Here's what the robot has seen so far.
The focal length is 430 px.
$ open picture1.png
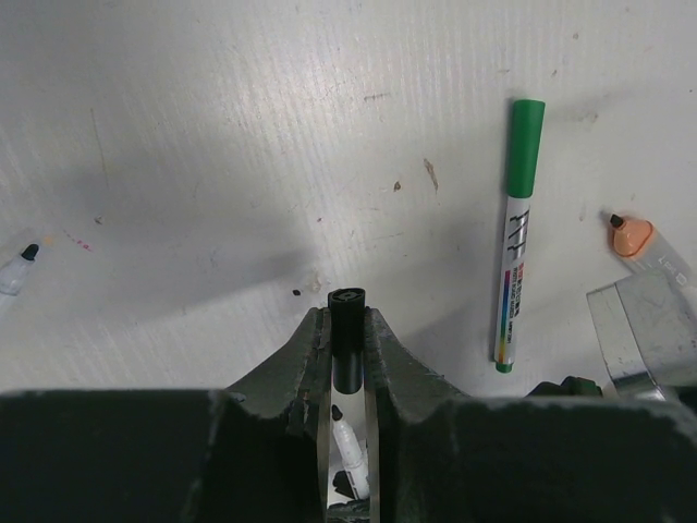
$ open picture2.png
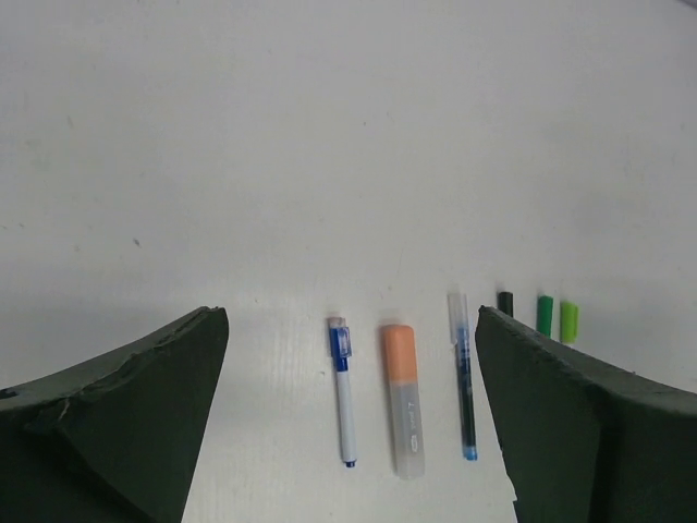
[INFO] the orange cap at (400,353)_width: 2 cm.
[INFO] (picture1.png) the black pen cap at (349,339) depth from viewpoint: 14 cm.
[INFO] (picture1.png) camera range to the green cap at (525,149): 18 cm.
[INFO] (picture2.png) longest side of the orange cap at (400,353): 4 cm.
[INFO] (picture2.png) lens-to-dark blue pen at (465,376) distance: 37 cm.
